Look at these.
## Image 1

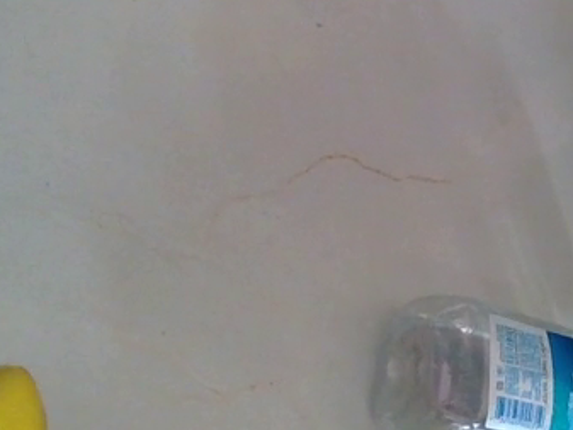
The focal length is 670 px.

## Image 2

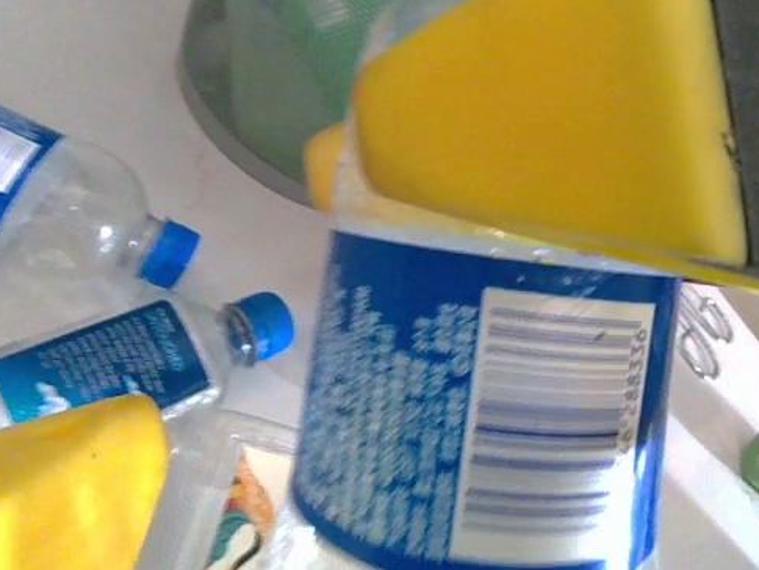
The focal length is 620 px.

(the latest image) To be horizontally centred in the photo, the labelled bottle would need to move right.
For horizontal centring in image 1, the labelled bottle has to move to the left.
